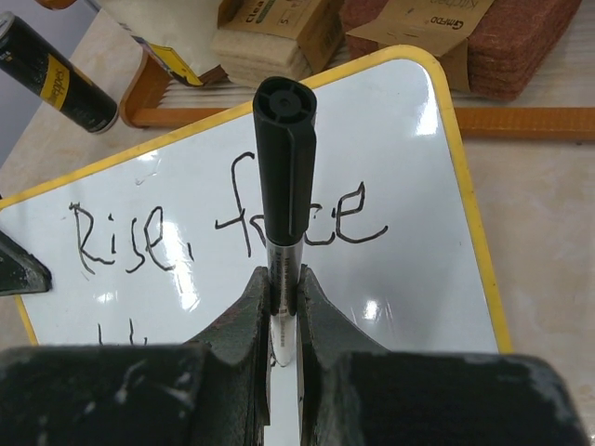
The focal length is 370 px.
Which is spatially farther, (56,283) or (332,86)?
(56,283)

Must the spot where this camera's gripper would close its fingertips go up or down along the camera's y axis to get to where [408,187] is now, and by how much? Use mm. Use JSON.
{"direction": "up", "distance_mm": 38}

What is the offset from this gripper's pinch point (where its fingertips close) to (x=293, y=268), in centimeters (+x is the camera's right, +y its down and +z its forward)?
(0.2, -0.7, -3.8)

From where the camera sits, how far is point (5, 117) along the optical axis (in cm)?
59.6

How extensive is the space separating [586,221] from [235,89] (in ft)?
1.102

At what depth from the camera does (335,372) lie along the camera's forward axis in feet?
0.134

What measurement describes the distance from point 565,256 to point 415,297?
124 millimetres

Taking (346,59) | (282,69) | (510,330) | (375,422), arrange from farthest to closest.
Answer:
(346,59)
(282,69)
(510,330)
(375,422)

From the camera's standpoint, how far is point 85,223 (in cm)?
22.3

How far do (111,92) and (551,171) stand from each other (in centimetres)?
54.7

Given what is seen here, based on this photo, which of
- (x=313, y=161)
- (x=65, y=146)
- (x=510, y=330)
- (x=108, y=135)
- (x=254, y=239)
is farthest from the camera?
(x=65, y=146)

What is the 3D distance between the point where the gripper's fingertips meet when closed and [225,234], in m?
0.062

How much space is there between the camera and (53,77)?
1.347 ft

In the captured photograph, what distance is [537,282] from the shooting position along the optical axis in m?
0.227

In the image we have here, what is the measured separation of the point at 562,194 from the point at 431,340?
0.149 m

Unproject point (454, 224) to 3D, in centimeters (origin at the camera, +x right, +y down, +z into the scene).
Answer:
(7.0, -0.1, 16.3)

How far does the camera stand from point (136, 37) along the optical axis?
0.369 metres

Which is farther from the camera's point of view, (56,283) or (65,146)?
(65,146)

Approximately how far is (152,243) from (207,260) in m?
0.037

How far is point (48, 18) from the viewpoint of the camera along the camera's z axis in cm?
62.8

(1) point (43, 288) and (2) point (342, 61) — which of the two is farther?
(2) point (342, 61)

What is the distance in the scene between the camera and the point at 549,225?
0.237m

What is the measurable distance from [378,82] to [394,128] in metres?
0.022

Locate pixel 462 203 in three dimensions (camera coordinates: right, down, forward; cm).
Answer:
(7.3, -1.0, 16.0)

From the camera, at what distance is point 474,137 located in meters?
0.278

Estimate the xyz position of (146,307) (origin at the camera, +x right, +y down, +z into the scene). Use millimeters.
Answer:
(-93, 50, 223)

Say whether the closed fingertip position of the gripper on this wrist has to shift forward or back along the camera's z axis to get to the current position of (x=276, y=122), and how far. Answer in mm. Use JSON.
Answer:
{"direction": "back", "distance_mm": 81}
